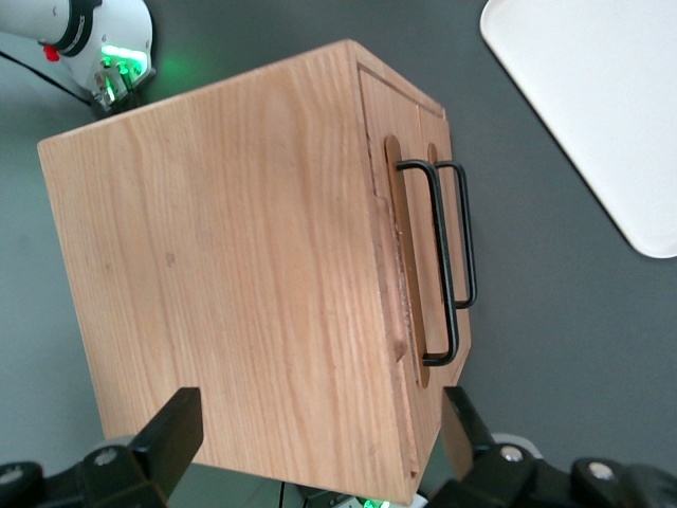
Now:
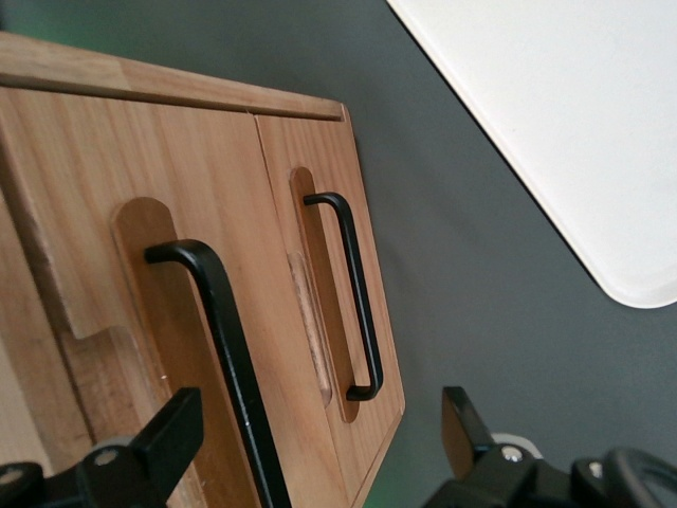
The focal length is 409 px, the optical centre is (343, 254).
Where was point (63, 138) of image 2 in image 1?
[373, 98]
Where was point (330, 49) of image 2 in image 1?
[436, 68]
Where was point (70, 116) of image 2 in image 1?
[374, 88]
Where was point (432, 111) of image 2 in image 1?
[510, 115]
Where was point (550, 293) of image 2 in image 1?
[592, 249]
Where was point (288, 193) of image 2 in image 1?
[427, 157]
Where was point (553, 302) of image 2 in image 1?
[594, 256]
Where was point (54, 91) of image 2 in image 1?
[369, 75]
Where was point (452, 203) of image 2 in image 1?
[521, 182]
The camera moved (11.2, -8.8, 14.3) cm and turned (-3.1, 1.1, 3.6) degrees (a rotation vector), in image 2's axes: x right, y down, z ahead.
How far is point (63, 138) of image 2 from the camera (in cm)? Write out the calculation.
In image 1: (373, 98)
Lens distortion: small
Without the rotation = (373, 98) rotated by (3.1, -1.1, -3.6) degrees = (355, 71)
Disparity in x = 355 - 63 = 292 px
Pixels from centre = 355 - 343 = 12 px
Depth = (focal length * move right - pixels from centre * move ahead) / disparity = (409 * 11.2 - 12 * 14.3) / 292 = (4580.8 - 171.6) / 292 = 4409.2 / 292 = 15.1 cm
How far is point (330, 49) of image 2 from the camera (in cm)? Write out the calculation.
In image 1: (436, 68)
Lens distortion: small
Without the rotation = (436, 68) rotated by (3.1, -1.1, -3.6) degrees = (417, 36)
Disparity in x = 417 - 330 = 87 px
Pixels from centre = 417 - 343 = 74 px
Depth = (focal length * move right - pixels from centre * move ahead) / disparity = (409 * 11.2 - 74 * 14.3) / 87 = (4580.8 - 1058.2) / 87 = 3522.6 / 87 = 40.5 cm
